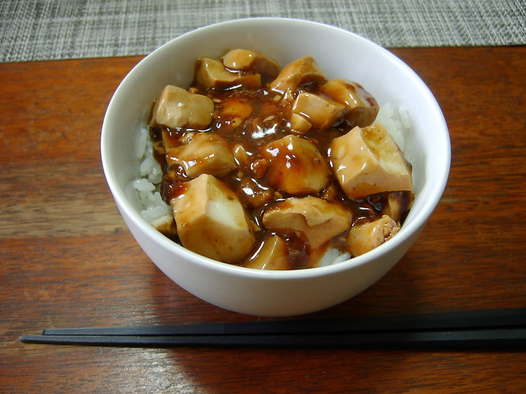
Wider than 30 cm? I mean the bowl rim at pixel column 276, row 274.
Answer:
no
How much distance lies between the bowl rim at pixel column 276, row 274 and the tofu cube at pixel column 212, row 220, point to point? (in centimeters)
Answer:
3.5 cm
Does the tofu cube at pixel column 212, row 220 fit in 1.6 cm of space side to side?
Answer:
no
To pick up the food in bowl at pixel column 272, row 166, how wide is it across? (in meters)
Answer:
0.118 m
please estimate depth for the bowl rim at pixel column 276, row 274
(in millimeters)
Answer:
269 mm
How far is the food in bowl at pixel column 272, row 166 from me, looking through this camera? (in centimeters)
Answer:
31.0 cm
